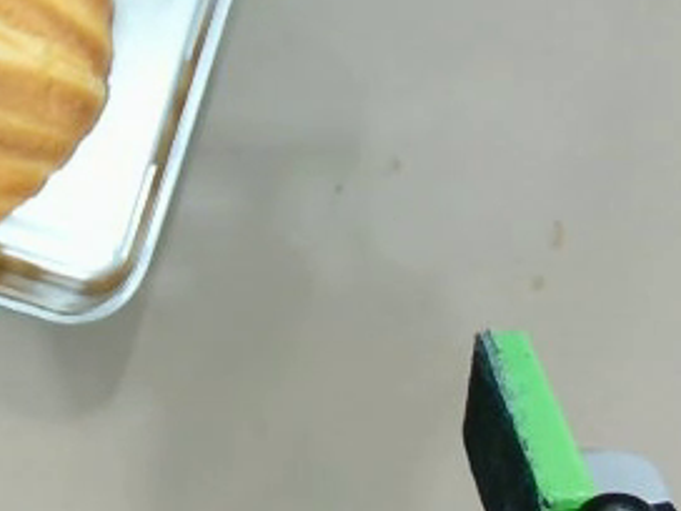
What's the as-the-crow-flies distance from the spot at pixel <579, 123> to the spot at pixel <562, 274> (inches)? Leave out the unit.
2.6
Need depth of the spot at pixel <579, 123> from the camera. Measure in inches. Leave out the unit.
15.6
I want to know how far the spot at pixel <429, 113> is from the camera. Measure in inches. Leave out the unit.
15.2
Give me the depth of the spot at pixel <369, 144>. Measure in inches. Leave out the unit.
15.1
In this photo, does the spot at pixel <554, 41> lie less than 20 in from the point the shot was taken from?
Yes.
